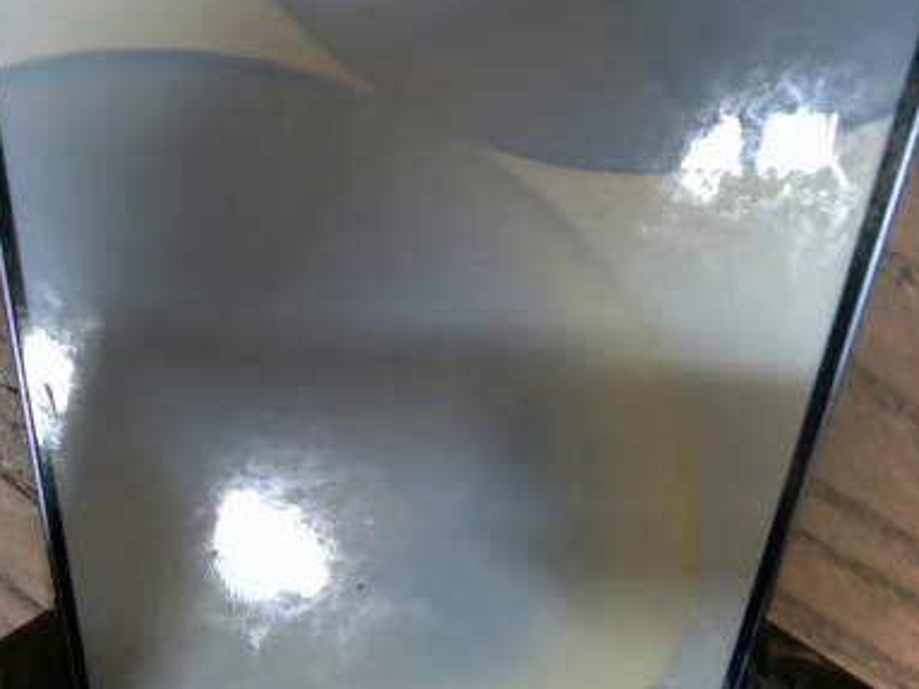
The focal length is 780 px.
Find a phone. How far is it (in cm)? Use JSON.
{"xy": [447, 200], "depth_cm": 7.2}
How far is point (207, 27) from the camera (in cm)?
6.7
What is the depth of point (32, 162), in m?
0.072
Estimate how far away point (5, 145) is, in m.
0.071
